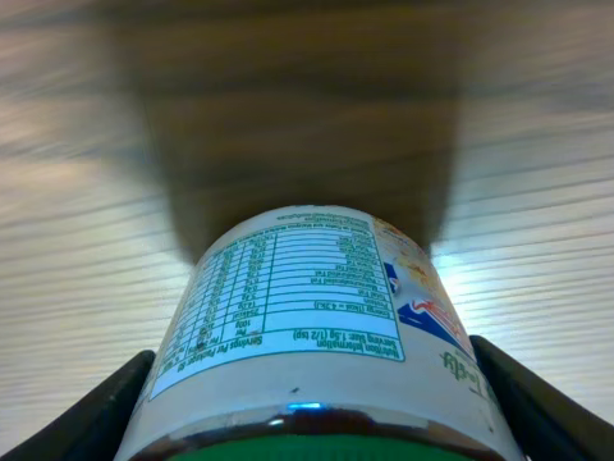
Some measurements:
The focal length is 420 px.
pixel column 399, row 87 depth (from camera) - 8.3 cm
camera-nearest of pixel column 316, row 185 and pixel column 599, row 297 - pixel column 316, row 185
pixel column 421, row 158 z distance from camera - 9.2 cm
